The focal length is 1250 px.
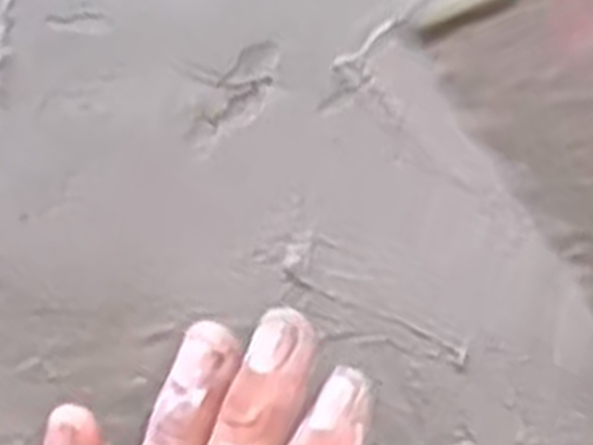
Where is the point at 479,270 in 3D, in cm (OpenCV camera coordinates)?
(4.5, 1.2, 30.7)

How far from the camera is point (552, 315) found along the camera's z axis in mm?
308

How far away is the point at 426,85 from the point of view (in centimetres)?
30.0

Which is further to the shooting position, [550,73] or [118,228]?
[118,228]

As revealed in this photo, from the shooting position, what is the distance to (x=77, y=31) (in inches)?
12.18

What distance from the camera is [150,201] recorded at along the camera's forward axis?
317 millimetres

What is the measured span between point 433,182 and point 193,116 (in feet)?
0.198

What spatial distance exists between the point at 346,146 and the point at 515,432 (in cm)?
8.5

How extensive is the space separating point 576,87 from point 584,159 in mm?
17

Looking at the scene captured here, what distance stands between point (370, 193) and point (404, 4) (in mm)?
46

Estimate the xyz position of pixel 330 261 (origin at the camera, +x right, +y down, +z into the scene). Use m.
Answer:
(0.008, 0.010, 0.313)

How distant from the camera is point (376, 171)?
1.007ft

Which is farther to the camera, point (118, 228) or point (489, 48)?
point (118, 228)

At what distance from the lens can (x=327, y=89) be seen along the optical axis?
0.999ft

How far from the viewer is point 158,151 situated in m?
0.314

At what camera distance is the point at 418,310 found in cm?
31.1

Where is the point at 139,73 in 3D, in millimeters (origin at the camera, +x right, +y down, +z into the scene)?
(-37, -36, 311)

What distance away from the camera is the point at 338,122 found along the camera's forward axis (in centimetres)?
30.6

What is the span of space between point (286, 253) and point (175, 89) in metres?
0.048
